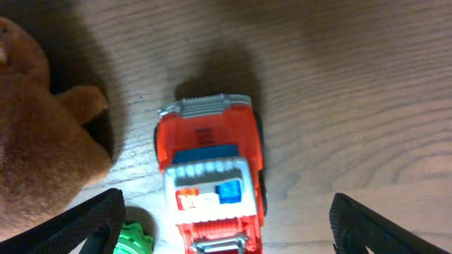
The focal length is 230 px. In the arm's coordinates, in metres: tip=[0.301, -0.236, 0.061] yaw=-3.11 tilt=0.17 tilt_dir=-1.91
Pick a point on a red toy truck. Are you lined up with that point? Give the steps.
Red toy truck: pixel (207, 136)
Going straight down, the gripper lands at: (223, 205)
Gap right in the image ≈ -0.006 m
Gap up in the image ≈ 0.023 m
Image right, in the arm's axes = (cos(yaw), sin(yaw)) = (cos(-3.11), sin(-3.11)) = (-1.000, -0.032)
Image up, in the arm's axes = (-sin(yaw), cos(yaw)) = (0.032, -1.000)
Move = gap right · image right + gap up · image up = -0.006 · (-1.000, -0.032) + 0.023 · (0.032, -1.000) = (0.007, -0.023) m
New position = tip + move = (0.301, -0.236) + (0.007, -0.023) = (0.308, -0.259) m
Length of the move = √(0.007² + (-0.023)²) = 0.024 m
Lined up (within 0.02 m)? 0.024 ≥ 0.02, so no
